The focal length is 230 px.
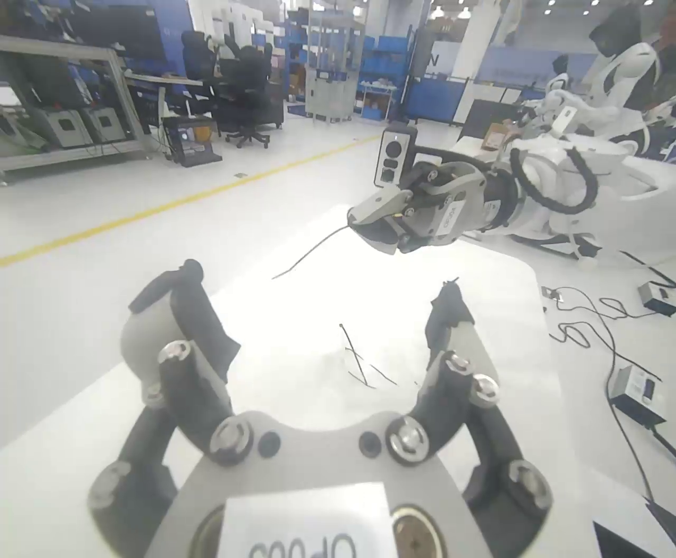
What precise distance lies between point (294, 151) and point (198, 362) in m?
3.867

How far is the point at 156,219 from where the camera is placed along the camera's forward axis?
186.0cm

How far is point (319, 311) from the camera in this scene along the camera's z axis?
1.491ft

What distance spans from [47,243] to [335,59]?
5.151m

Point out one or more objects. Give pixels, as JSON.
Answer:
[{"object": "zip tie", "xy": [306, 257]}]

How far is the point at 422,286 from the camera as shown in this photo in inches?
21.26

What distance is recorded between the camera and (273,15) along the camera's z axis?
3964 millimetres

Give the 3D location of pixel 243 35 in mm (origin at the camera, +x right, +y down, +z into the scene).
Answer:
(-1296, -3826, 3726)

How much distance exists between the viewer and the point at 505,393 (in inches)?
14.39

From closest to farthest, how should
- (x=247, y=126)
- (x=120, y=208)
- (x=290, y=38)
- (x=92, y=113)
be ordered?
1. (x=120, y=208)
2. (x=92, y=113)
3. (x=247, y=126)
4. (x=290, y=38)

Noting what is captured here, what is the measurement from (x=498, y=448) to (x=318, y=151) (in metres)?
3.954

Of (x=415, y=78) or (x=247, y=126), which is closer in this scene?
(x=247, y=126)

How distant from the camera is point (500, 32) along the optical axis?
4.437m

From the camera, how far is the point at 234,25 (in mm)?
3590

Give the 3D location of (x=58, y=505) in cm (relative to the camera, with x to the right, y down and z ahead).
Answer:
(-26.7, 22.9, 23.6)

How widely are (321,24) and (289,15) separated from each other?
57.1cm

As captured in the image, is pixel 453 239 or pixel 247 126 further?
pixel 247 126

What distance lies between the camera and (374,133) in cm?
460.8
